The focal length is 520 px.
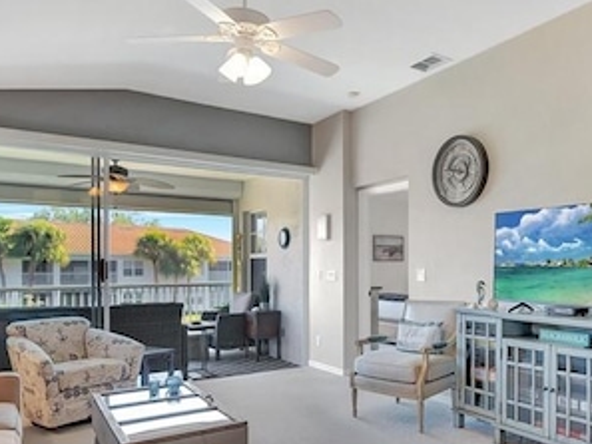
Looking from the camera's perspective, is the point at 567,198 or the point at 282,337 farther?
the point at 282,337

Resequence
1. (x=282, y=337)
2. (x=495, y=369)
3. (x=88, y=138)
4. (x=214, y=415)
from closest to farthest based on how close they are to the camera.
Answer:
(x=214, y=415), (x=495, y=369), (x=88, y=138), (x=282, y=337)

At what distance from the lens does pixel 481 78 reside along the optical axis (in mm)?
4433

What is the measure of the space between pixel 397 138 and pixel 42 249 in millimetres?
3731

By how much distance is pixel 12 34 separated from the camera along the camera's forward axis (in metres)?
4.00

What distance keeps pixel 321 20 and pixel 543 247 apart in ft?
6.90

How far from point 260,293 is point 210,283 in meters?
0.77

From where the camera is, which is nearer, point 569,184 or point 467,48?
point 569,184

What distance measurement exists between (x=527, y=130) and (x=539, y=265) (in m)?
1.17

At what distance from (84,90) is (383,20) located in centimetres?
314

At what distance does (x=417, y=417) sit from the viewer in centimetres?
402

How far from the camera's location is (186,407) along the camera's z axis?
2948 millimetres

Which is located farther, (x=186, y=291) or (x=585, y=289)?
(x=186, y=291)

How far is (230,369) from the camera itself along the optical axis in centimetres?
640

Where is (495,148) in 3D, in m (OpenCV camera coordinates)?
(1.70, -0.61, 4.27)

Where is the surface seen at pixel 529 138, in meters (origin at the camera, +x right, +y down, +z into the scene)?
(1.86, -0.66, 3.96)

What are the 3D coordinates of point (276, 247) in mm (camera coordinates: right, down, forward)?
(-217, 388, 7353)

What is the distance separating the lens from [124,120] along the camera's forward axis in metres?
5.71

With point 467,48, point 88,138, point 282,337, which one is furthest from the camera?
point 282,337

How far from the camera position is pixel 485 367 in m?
3.67

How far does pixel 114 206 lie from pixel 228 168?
1.26 meters

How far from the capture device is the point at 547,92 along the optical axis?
12.6ft

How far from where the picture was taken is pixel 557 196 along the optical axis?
3.69m
